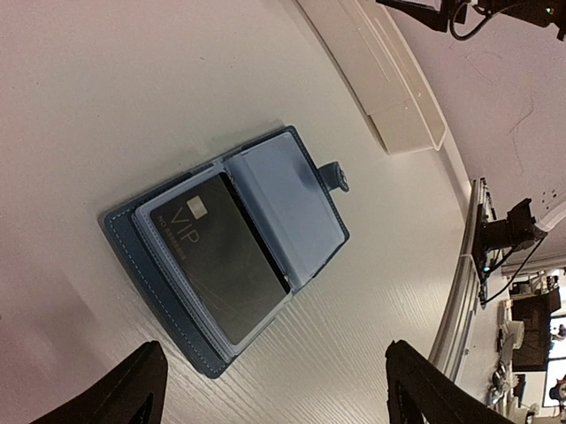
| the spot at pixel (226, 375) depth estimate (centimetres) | 15.7 |
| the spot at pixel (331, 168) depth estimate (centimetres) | 23.1 |
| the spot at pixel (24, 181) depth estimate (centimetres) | 11.1 |
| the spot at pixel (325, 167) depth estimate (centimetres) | 23.6 |
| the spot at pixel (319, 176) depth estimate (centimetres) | 23.8 |
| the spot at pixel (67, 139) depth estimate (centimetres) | 12.9 |
